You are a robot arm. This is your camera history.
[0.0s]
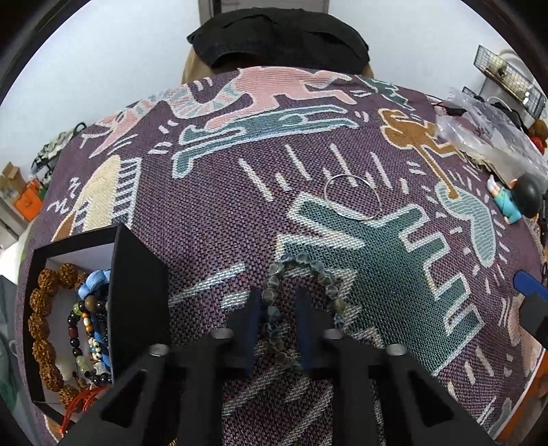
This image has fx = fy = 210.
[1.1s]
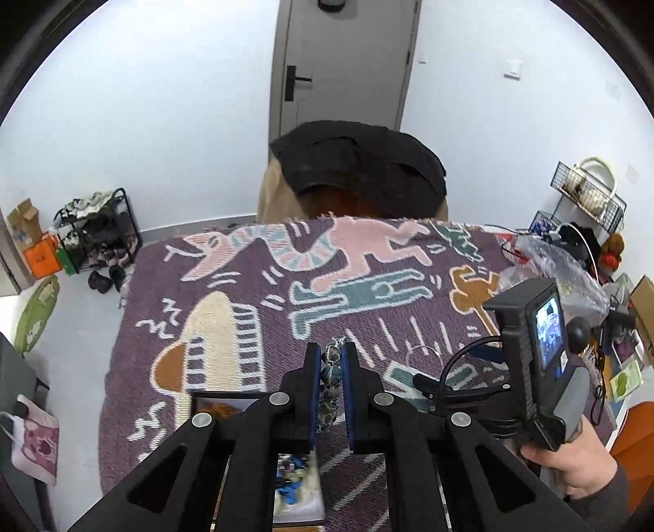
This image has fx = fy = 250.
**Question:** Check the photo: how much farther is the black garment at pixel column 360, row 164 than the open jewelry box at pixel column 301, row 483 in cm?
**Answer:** approx. 40.8cm

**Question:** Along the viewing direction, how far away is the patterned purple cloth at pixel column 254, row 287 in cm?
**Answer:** approx. 34.5cm

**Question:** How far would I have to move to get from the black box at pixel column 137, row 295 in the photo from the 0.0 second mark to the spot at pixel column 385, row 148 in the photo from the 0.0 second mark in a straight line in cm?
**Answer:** approx. 26.5cm

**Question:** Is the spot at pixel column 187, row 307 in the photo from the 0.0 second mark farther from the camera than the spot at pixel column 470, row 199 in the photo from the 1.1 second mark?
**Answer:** nope

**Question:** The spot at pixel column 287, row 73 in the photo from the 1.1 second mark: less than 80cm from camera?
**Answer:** nope

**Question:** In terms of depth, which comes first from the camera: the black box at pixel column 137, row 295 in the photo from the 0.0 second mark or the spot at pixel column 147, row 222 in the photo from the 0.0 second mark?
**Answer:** the black box at pixel column 137, row 295 in the photo from the 0.0 second mark

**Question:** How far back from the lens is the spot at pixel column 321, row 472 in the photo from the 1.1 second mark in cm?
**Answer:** approx. 18.8cm

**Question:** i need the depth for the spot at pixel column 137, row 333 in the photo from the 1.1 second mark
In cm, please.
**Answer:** approx. 25.5cm

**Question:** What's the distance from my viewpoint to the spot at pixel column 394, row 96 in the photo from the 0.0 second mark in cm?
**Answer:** approx. 29.1cm

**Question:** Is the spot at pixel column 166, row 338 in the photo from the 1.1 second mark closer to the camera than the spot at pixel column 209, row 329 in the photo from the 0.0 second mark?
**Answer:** nope

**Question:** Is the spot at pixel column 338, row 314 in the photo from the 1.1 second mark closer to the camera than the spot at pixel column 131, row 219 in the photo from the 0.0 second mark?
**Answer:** nope

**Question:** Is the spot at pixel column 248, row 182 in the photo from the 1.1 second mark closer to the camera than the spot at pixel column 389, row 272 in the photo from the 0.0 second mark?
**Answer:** nope

